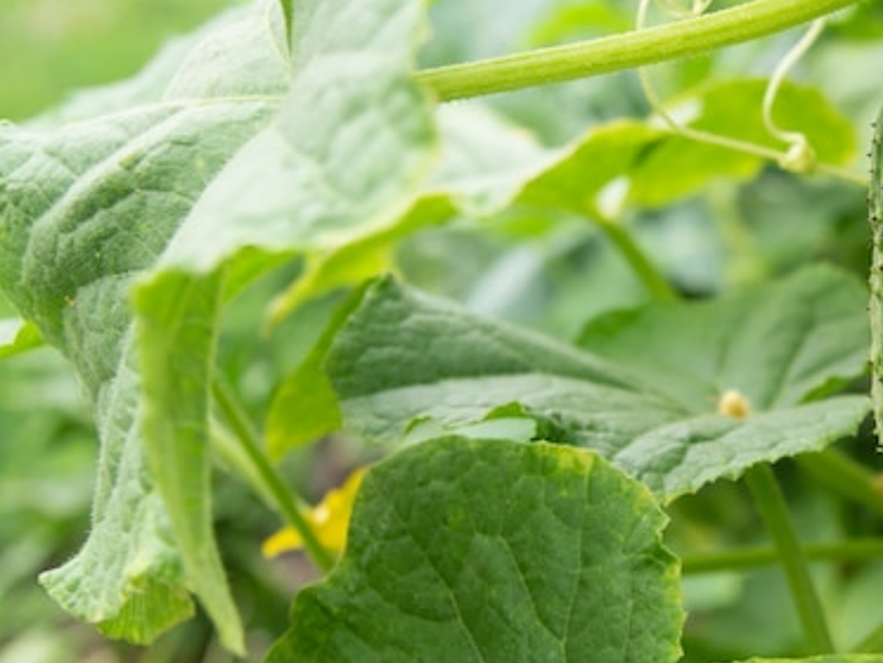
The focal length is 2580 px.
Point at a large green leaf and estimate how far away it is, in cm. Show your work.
Location: (619, 375)
Endpoints: (330, 375), (855, 375)
Size in pixels = 855 - 330 = 525 px
Actual size ≈ 12.5 cm
Depth = focal length × actual size / size in pixels = 2580 × 12.5 / 525 = 61.4 cm
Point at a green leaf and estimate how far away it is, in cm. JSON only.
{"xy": [299, 166], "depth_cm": 44.7}
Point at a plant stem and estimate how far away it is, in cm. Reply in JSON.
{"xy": [718, 22], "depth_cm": 51.0}
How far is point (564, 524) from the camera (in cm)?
53.3
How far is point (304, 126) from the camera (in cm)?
45.4
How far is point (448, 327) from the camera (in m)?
0.618
